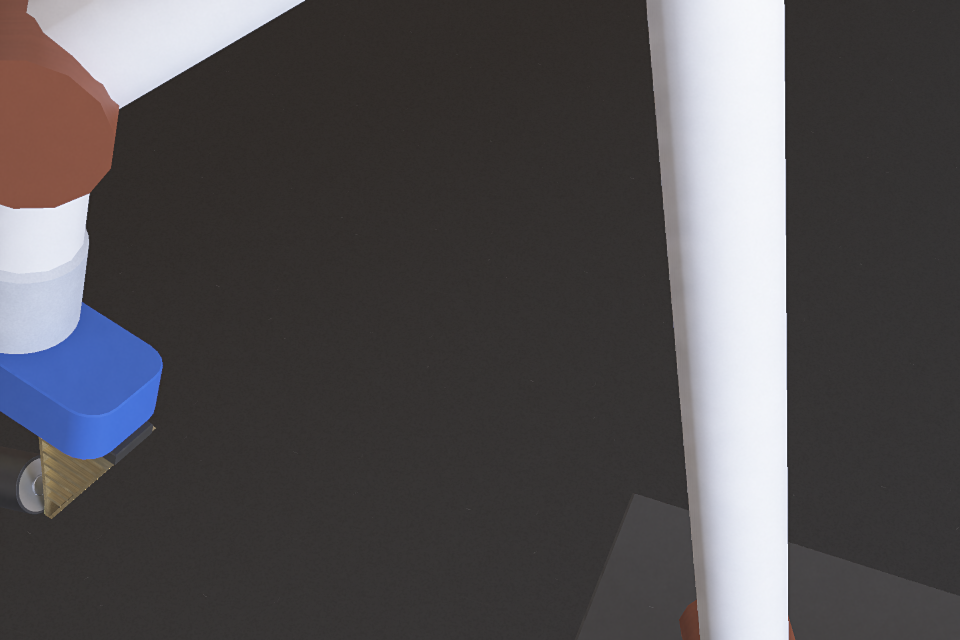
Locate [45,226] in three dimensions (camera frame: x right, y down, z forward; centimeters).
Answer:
(-15.6, -3.4, 52.4)

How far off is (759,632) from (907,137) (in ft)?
6.800

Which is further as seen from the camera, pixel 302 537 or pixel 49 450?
pixel 302 537

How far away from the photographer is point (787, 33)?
2.891 m

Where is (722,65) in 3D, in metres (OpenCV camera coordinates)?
(0.083, -0.087, 0.498)

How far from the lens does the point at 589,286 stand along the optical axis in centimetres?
233.8

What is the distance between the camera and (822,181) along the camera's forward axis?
8.388 feet

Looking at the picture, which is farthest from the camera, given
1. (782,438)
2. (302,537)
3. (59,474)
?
(302,537)

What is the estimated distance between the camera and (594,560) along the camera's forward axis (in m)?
1.951

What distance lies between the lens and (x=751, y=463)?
65.2 centimetres

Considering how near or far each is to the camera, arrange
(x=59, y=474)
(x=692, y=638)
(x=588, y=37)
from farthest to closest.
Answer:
1. (x=588, y=37)
2. (x=692, y=638)
3. (x=59, y=474)

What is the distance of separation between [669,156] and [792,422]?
1663 mm

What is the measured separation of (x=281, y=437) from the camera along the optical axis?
2084 mm

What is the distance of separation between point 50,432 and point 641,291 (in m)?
1.822

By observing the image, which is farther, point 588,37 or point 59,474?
point 588,37

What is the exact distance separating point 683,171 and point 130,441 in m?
0.242

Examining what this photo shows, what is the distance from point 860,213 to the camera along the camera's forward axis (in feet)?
8.194

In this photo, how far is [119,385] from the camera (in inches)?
22.31

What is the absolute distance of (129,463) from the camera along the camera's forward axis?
2.038 m

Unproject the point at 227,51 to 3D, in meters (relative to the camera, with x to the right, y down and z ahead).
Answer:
(-0.479, -0.509, 2.769)

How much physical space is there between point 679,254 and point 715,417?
9.2 centimetres

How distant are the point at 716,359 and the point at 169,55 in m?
0.258
